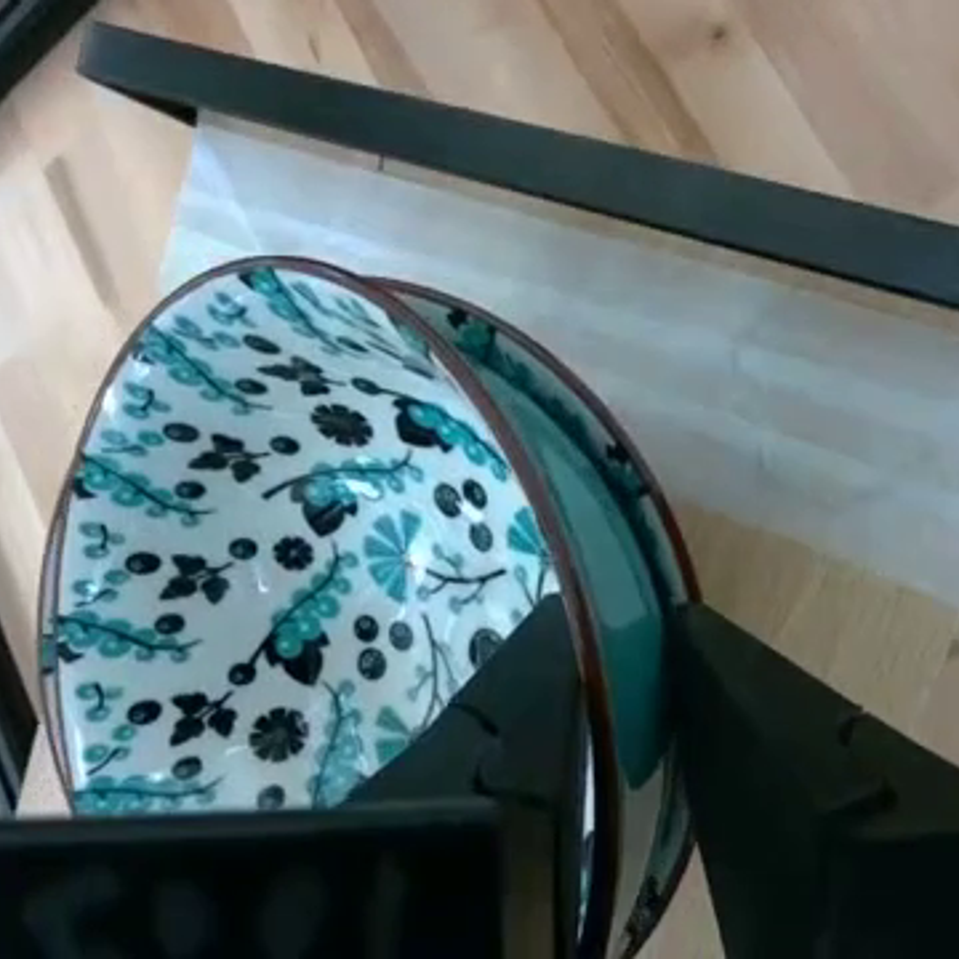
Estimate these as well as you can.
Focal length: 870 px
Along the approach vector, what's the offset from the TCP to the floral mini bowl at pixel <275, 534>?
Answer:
Roughly 2.0 inches
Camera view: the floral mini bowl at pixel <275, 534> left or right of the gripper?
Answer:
Left
